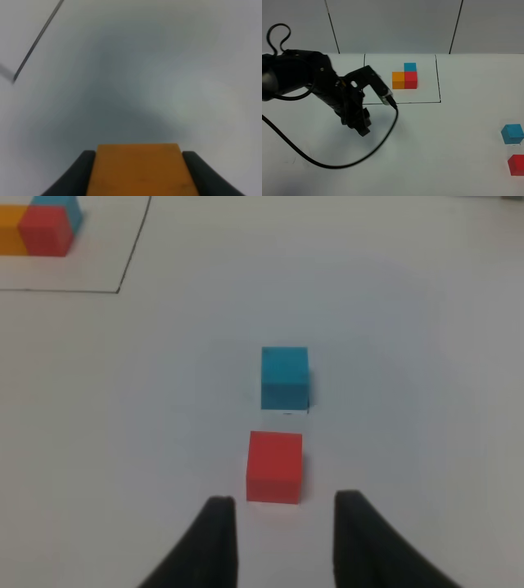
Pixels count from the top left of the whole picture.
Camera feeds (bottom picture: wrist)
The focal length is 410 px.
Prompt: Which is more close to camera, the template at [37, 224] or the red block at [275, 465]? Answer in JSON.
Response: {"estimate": "red block"}

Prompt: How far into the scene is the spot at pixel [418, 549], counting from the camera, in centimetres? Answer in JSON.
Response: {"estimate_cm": 36.2}

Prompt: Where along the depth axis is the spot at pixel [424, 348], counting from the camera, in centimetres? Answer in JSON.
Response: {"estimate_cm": 51.3}

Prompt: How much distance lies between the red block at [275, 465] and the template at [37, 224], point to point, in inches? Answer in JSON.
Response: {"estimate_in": 19.2}

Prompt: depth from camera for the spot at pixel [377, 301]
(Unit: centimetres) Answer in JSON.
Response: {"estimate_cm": 56.6}

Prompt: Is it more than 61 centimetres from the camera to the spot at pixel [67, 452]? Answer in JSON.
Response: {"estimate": false}

